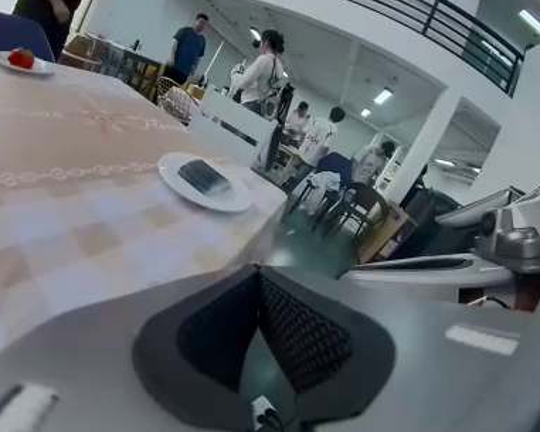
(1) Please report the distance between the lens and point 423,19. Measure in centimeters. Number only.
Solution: 178.2
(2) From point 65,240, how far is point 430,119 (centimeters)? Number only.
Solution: 322.1
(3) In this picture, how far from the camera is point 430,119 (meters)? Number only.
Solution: 2.177
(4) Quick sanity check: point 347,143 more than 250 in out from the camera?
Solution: no
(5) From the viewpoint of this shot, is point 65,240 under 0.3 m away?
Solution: yes
